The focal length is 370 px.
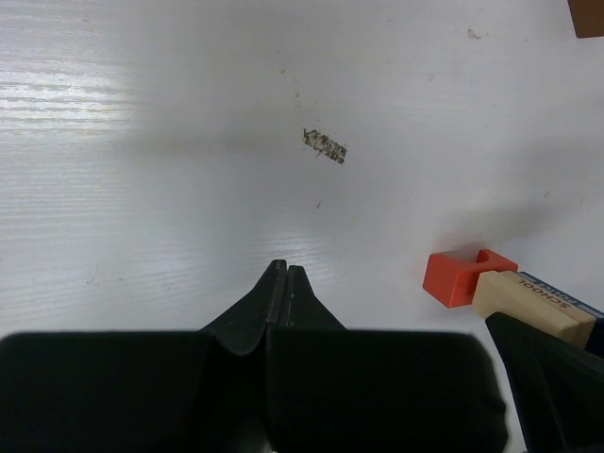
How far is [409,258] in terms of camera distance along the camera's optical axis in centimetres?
27.1

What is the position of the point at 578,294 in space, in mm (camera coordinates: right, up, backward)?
(283, -66, -374)

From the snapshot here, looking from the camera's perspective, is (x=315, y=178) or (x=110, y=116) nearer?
(x=110, y=116)

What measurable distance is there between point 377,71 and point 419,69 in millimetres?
29

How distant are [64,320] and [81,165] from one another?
86 mm

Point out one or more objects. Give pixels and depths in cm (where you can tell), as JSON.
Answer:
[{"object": "orange-red block", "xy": [459, 276], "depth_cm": 25.4}, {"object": "brown block", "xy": [586, 14]}]

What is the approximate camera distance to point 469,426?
29 mm

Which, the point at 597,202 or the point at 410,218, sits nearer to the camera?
the point at 410,218

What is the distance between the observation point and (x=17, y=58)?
0.152 m

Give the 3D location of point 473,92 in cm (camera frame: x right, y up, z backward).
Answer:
(11.1, 8.9, -23.9)

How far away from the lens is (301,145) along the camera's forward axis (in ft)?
0.690

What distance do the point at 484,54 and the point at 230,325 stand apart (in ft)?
0.780

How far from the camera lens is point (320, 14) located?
18.8 cm

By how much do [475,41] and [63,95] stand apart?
0.228 meters

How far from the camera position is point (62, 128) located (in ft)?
0.547

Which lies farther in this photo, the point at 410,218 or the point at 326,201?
the point at 410,218

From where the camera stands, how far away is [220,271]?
0.724 ft

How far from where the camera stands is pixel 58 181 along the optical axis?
17.4 centimetres
